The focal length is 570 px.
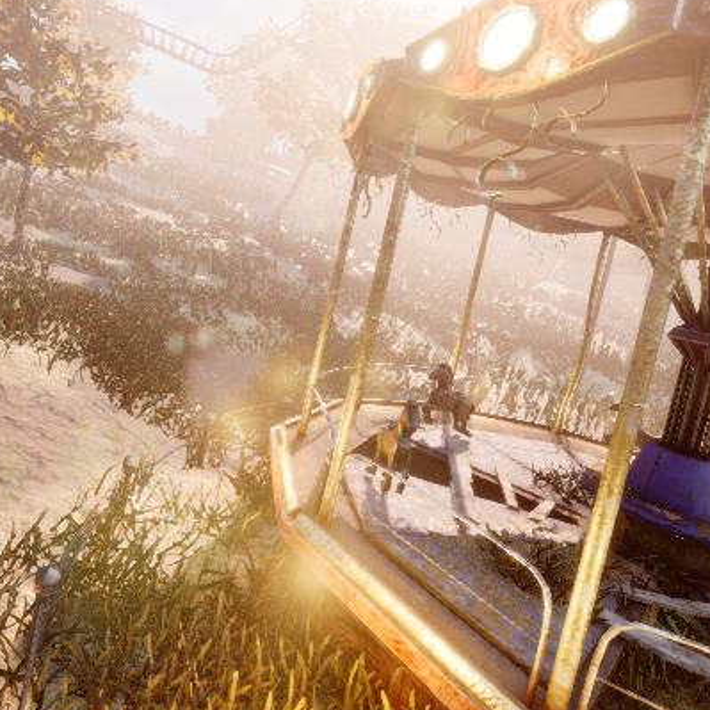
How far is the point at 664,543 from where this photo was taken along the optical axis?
6004 mm

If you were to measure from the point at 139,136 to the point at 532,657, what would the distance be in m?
58.3

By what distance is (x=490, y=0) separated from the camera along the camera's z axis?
11.1 ft

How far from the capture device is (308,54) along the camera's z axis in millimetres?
32828

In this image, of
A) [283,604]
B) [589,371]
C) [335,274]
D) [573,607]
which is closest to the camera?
[573,607]

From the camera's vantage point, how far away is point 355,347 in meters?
18.2

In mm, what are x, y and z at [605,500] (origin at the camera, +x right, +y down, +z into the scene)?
(1193, 680, 3148)

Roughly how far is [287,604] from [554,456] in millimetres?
5055

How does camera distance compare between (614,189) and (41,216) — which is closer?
(614,189)

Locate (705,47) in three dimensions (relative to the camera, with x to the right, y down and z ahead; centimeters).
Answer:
(168, -151, 286)

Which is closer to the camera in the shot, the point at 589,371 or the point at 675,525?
the point at 675,525

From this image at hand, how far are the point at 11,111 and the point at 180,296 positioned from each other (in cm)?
619

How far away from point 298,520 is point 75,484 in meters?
2.56

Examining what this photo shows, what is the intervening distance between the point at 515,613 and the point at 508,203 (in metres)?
5.97

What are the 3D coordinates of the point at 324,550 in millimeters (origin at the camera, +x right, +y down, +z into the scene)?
(-251, 1349, 4281)

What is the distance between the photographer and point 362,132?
4904 millimetres

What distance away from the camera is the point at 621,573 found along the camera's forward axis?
5.63 meters

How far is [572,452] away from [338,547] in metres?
6.29

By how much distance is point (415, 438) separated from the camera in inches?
318

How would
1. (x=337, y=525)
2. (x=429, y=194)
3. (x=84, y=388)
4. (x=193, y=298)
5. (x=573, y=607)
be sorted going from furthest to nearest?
1. (x=193, y=298)
2. (x=429, y=194)
3. (x=84, y=388)
4. (x=337, y=525)
5. (x=573, y=607)

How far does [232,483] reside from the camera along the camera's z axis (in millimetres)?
7341

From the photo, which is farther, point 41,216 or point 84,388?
point 41,216

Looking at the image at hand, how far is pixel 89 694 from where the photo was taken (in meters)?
3.85
